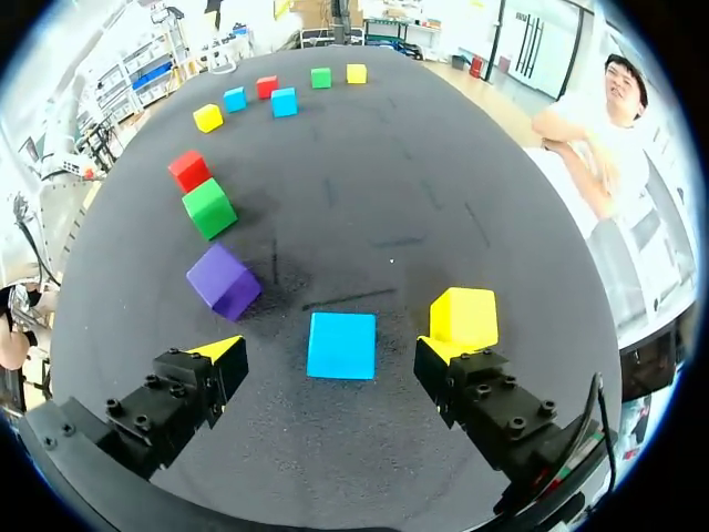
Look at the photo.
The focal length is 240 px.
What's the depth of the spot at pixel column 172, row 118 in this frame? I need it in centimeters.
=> 30.7 cm.
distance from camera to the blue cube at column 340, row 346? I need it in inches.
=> 4.0 in.
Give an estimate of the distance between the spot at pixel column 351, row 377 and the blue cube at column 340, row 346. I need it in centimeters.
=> 1.6 cm.
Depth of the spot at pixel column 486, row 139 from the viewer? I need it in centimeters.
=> 23.9 cm.
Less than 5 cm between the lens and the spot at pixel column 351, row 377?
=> No.
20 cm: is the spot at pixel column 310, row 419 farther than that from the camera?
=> No.
